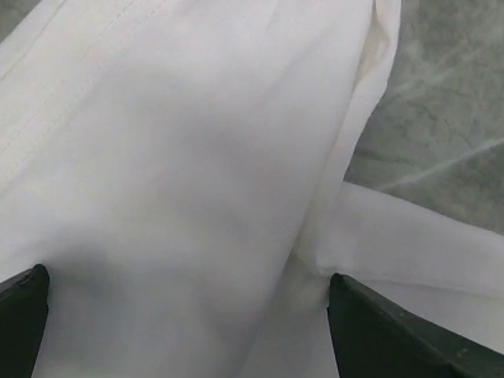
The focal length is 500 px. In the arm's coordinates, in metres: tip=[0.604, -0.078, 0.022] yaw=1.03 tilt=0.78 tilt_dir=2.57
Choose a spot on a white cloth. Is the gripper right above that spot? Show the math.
White cloth: at (150, 143)
Going straight down, the gripper lands at: (186, 282)
Offset right in the image ≈ -0.010 m
Offset up in the image ≈ 0.040 m
Image right, in the arm's axes = (cos(yaw), sin(yaw)) = (cos(1.03), sin(1.03)) = (0.515, 0.857)
Image up, in the arm's axes = (-sin(yaw), cos(yaw)) = (-0.857, 0.515)
Move = offset right × image right + offset up × image up = -0.010 × (0.515, 0.857) + 0.040 × (-0.857, 0.515) = (-0.039, 0.012) m
New position = tip + move = (0.604, -0.078) + (-0.039, 0.012) = (0.565, -0.066) m
Length of the move = √((-0.039)² + 0.012²) = 0.041 m
Lined up (within 0.02 m)? 0.041 ≥ 0.02, so no
